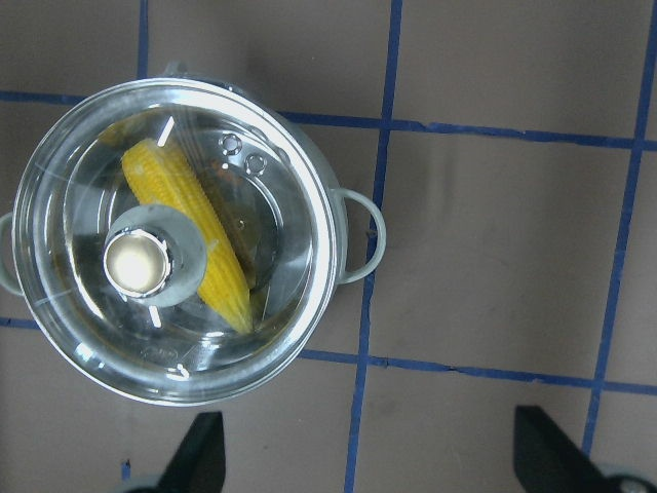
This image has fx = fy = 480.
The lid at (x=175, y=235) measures 24.1 centimeters across.
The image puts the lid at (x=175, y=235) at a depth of 31.0 centimeters.
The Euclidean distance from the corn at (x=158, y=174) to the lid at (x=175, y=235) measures 9.4 centimeters.
